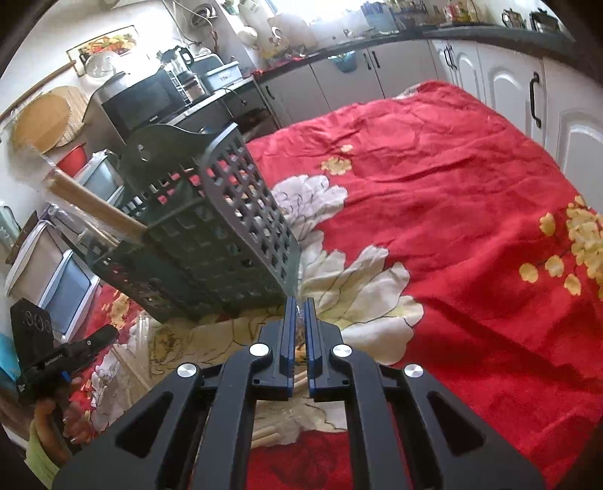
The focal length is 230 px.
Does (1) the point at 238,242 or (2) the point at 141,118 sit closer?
(1) the point at 238,242

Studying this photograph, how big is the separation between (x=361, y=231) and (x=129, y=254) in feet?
0.596

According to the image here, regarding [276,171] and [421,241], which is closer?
[421,241]

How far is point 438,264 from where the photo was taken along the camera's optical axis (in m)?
0.134

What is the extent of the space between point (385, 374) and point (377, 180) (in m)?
0.190

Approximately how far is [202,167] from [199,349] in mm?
148

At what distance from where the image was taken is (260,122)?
4.852ft

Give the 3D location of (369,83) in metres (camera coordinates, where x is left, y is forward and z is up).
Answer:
(-0.466, 1.209, 1.103)

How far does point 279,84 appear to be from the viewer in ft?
4.578

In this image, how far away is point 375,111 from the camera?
0.332 metres

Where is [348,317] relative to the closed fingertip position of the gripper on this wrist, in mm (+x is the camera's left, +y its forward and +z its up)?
(-30, 12, -8)

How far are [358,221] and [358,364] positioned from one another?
13.9cm

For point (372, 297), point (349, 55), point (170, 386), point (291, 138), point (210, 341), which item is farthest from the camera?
point (349, 55)

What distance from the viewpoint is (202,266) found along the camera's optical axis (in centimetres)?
14.1

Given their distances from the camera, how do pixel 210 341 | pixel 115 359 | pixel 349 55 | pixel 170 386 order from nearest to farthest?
pixel 170 386, pixel 210 341, pixel 115 359, pixel 349 55

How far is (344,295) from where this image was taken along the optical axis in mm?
153

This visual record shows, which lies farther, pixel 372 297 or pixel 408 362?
pixel 372 297

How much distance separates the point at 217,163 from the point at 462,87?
3.885 ft

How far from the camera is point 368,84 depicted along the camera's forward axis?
121.9 cm

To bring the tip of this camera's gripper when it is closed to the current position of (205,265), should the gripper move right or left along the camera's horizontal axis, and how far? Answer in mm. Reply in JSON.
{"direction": "left", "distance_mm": 61}

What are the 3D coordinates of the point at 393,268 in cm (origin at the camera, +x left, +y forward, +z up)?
(-6.4, 14.8, -1.4)

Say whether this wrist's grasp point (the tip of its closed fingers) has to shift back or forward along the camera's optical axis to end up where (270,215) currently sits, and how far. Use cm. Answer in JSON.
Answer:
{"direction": "forward", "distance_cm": 3.8}

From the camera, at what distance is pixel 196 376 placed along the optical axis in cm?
6.1

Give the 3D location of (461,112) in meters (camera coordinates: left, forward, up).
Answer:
(-0.239, 0.234, 0.200)

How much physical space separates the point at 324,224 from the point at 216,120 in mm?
1831

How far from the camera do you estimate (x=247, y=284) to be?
0.504 feet

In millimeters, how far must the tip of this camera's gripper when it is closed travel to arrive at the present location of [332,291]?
37
